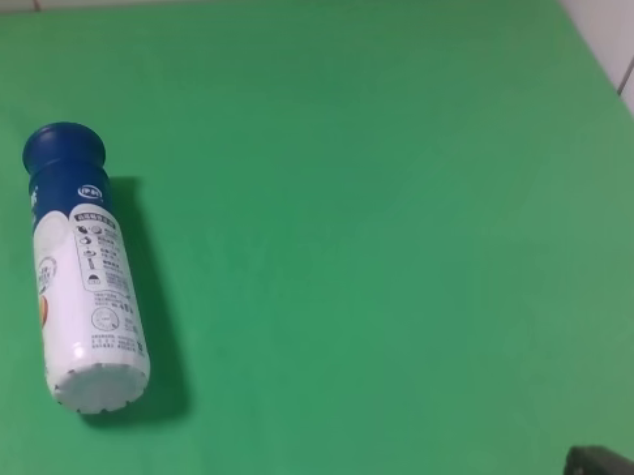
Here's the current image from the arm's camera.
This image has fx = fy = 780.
The blue-capped tube has a width of 4.8 centimetres.
The range from the camera to the blue-capped tube is 38.4 centimetres.
The blue-capped tube near (84, 298) and the green tabletop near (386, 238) are 20.0 centimetres apart.
